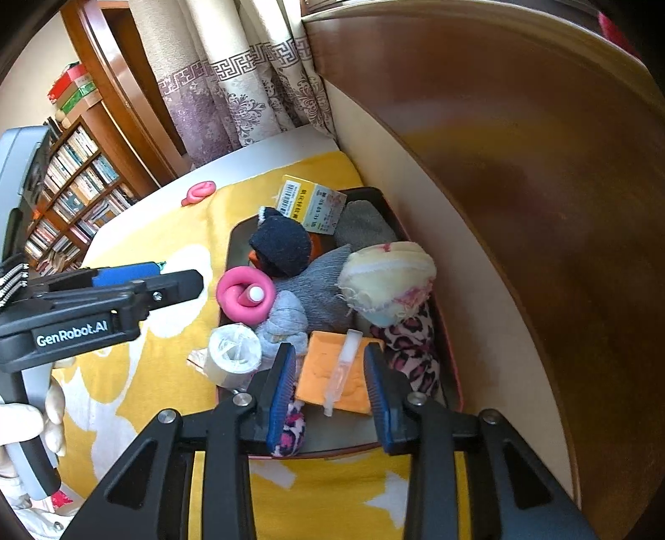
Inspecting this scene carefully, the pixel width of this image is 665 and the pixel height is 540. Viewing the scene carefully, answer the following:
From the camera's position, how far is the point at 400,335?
0.17 meters

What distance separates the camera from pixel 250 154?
46.1 centimetres

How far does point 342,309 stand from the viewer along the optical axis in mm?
193

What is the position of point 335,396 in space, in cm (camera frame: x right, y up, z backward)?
(0.2, -8.2, -15.3)

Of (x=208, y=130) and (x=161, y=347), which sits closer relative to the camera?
(x=161, y=347)

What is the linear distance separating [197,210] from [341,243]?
0.30 m

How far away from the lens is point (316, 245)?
0.757 ft

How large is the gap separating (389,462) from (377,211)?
0.23 metres

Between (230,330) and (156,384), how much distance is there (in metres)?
0.20

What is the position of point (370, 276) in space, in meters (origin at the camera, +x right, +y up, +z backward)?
(0.023, -0.004, -0.151)

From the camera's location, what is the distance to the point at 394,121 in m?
0.17

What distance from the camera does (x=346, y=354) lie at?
16.4 cm

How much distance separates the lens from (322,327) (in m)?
0.19

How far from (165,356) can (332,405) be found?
0.786 ft

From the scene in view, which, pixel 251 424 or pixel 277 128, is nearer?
pixel 251 424

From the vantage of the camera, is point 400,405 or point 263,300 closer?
point 400,405

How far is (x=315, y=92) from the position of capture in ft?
1.14

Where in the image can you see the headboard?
[521, 207]
